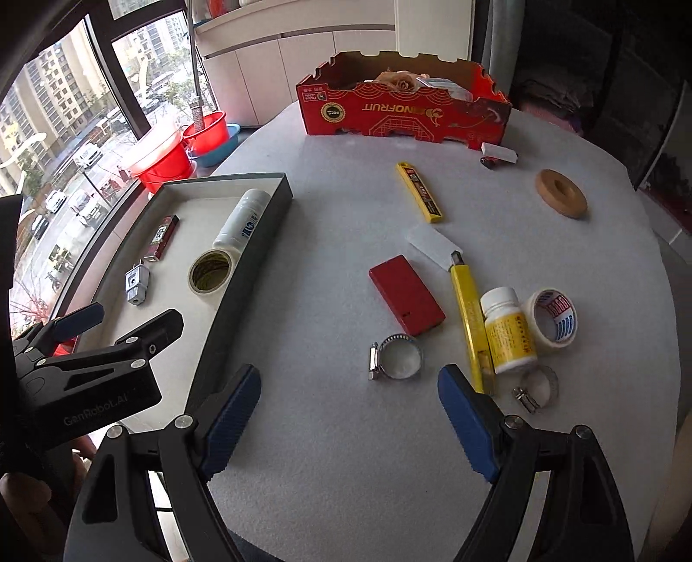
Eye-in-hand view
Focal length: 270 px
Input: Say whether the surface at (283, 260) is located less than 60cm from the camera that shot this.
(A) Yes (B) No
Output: (A)
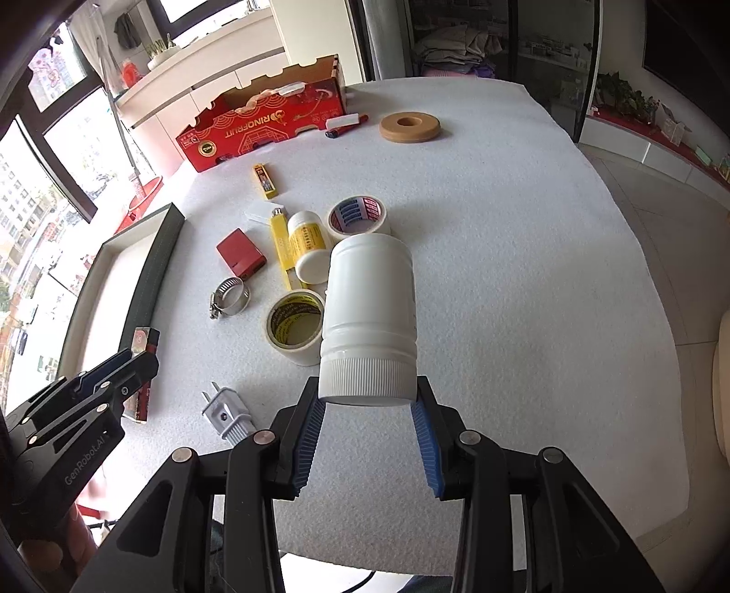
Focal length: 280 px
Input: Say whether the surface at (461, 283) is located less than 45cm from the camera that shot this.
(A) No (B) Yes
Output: (B)
